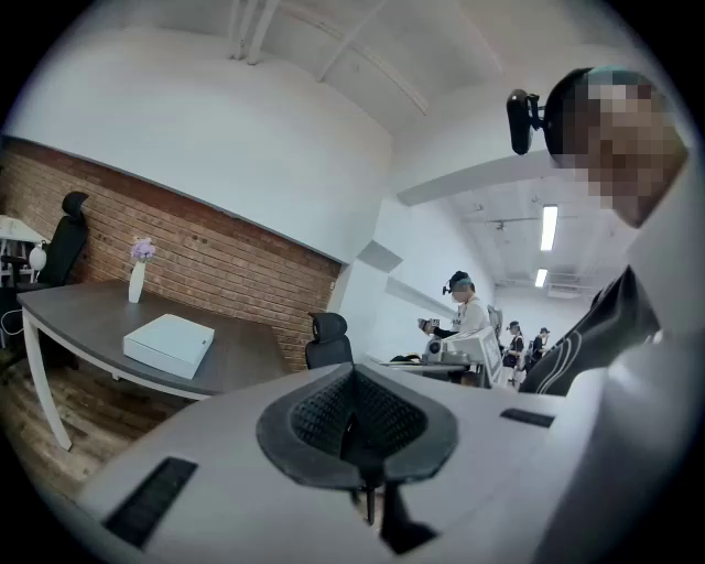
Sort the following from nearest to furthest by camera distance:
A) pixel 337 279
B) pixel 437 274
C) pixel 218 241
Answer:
1. pixel 218 241
2. pixel 337 279
3. pixel 437 274

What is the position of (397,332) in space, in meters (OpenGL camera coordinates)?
(0.569, -0.641, -2.038)

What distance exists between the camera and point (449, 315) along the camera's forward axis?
107.15 inches

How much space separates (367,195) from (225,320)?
153.8 cm

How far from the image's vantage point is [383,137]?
156.2 cm

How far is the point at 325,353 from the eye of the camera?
2.613 feet

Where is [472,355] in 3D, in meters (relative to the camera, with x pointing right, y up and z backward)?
(0.158, -0.097, -0.182)

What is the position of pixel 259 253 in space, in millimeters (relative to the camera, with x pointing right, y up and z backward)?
(-687, 208, -1124)

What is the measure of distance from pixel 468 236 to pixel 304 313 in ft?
11.05

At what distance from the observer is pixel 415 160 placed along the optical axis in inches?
50.82

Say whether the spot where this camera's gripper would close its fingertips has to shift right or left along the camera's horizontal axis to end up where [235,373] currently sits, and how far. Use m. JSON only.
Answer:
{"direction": "left", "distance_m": 0.438}

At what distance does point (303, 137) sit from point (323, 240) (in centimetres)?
90.6

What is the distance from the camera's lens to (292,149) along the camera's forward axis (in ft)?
3.44

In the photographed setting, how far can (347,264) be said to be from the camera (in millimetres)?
1424

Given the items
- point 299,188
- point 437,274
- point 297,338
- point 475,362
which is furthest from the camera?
point 437,274

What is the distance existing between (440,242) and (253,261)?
7.691 feet

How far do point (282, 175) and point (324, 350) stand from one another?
1.21 meters

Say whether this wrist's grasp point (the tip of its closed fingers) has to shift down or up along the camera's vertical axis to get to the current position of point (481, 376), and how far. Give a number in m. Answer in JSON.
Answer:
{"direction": "down", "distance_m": 0.061}

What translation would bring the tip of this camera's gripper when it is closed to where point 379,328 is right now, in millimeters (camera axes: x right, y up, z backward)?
(303, -488, -1758)

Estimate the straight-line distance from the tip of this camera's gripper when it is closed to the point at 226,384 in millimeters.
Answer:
592

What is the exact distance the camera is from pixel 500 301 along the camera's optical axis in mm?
3947

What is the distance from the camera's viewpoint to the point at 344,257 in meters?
1.36

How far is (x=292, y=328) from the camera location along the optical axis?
1.30 m

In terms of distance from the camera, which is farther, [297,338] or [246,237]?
[297,338]

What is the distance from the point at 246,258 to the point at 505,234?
3.94 metres

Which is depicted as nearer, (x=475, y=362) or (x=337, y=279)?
(x=475, y=362)

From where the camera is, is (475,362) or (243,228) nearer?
(475,362)
